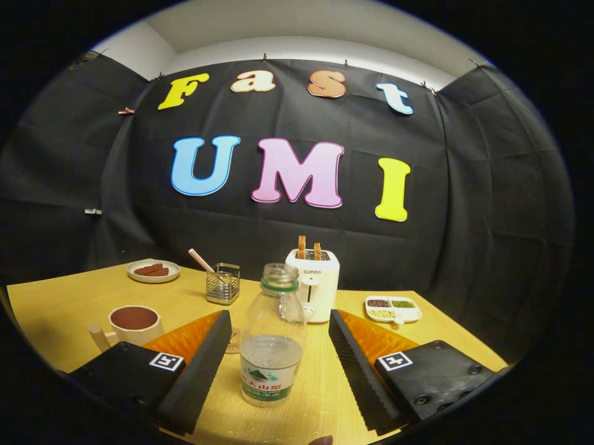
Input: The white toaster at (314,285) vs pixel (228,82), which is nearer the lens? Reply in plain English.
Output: In the comparison between the white toaster at (314,285) and pixel (228,82), the closer to the camera is the white toaster at (314,285).
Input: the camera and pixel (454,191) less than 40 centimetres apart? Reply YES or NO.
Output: NO.
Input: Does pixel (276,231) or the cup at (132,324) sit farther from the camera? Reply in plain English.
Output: Comparing how far pixel (276,231) and the cup at (132,324) are from the camera, the farther is pixel (276,231).
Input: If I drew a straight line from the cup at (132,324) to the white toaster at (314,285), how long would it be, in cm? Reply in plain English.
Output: From the cup at (132,324) to the white toaster at (314,285) it is 33.0 centimetres.
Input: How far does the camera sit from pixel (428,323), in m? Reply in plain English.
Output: In camera coordinates, pixel (428,323) has a depth of 0.373 metres.
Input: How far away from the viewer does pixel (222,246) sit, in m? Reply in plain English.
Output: From where the picture was taken, pixel (222,246) is about 0.759 metres away.
